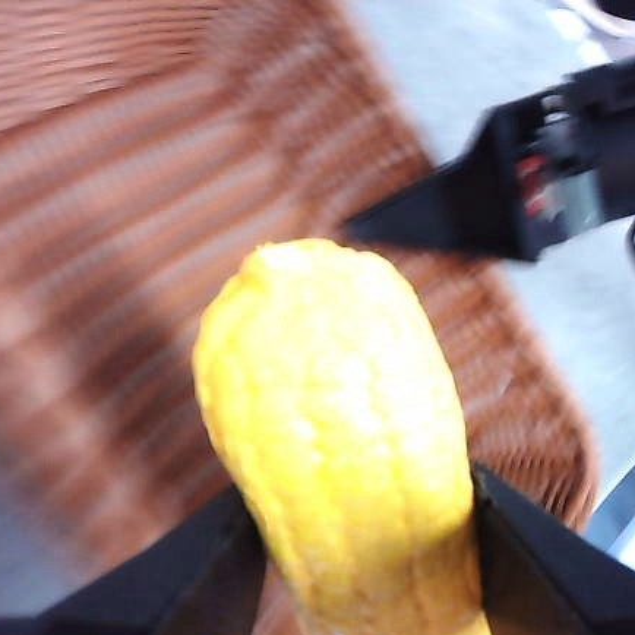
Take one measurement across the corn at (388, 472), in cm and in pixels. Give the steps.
Actual size ≈ 4.3 cm
Endpoints: (249, 507), (466, 453)
Size in pixels = √((466 − 249)² + (507 − 453)²) = 224 px
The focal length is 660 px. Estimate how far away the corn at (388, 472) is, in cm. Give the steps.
Distance = focal length × actual size ÷ size in pixels = 660 × 4.3 ÷ 224 = 12.7 cm
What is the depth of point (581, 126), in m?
0.260
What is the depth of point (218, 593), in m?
0.113
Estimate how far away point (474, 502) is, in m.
0.134
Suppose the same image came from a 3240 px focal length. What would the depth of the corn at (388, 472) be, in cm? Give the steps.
Distance = focal length × actual size ÷ size in pixels = 3240 × 4.3 ÷ 224 = 62.2 cm
